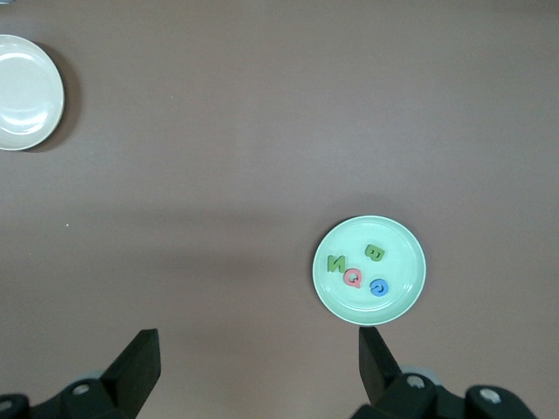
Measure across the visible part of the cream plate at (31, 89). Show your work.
Actual size ≈ 17.6 cm
Edge pixels: (31, 43), (31, 146)
Size in pixels = 146 - 43 = 103 px
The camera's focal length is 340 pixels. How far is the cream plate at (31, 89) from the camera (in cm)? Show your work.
Depth = focal length * actual size / size in pixels = 340 * 17.6 / 103 = 58.1 cm
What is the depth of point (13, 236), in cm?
63.9
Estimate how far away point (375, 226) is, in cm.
60.6
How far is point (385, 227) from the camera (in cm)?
60.4
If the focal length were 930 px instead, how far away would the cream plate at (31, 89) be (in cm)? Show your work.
Depth = focal length * actual size / size in pixels = 930 * 17.6 / 103 = 158.9 cm
